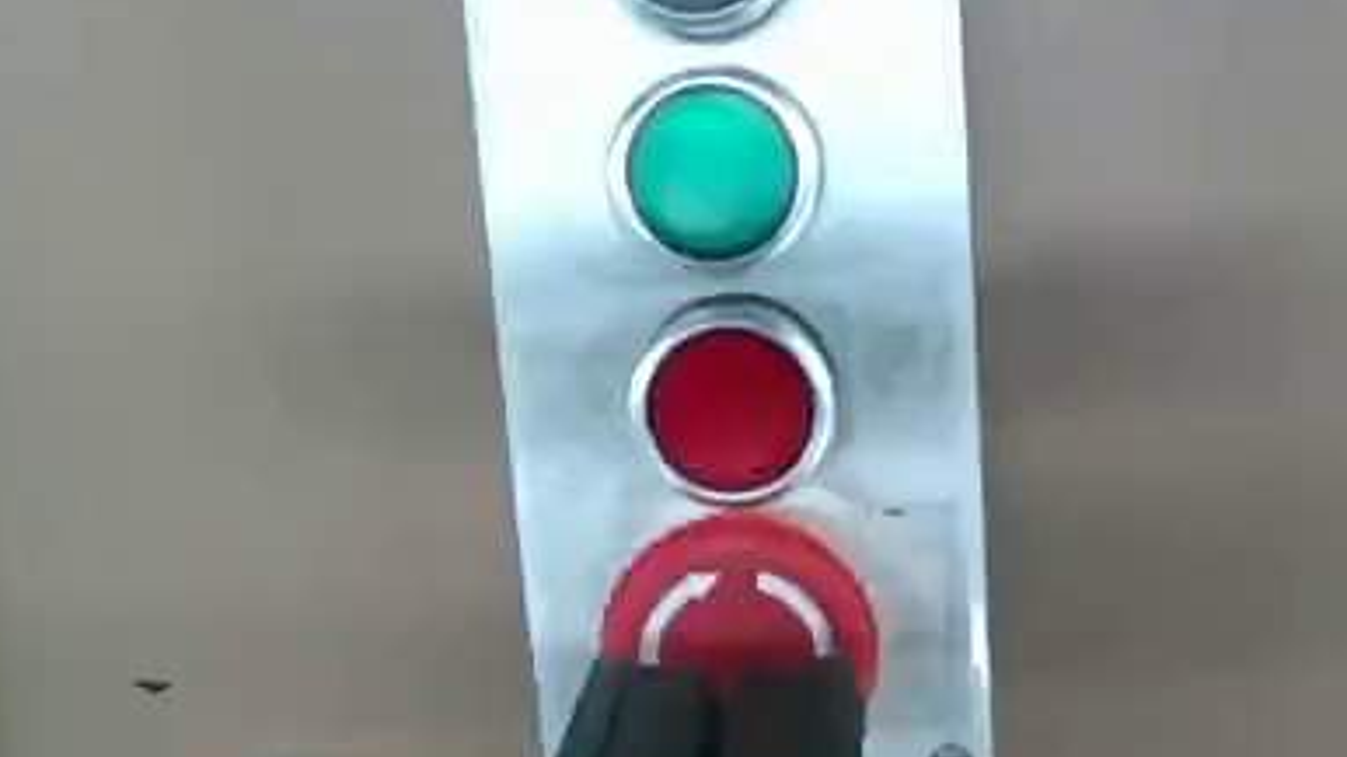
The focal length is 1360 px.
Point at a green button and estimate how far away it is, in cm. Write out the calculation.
Position in the image: (710, 155)
Endpoints: (713, 88), (713, 259)
Span in the image = 259 - 88 = 171 px
Actual span ~ 2.3 cm
Distance from the camera = focal length * actual span / span in the image = 1360 * 2.3 / 171 = 18.3 cm
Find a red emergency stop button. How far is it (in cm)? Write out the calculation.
Position in the image: (741, 591)
Endpoints: (615, 588), (869, 607)
Span in the image = sqrt((869 - 615)**2 + (607 - 588)**2) = 255 px
Actual span ~ 3.6 cm
Distance from the camera = focal length * actual span / span in the image = 1360 * 3.6 / 255 = 19.2 cm
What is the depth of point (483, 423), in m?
0.273
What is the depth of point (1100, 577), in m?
0.273
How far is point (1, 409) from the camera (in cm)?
27.7
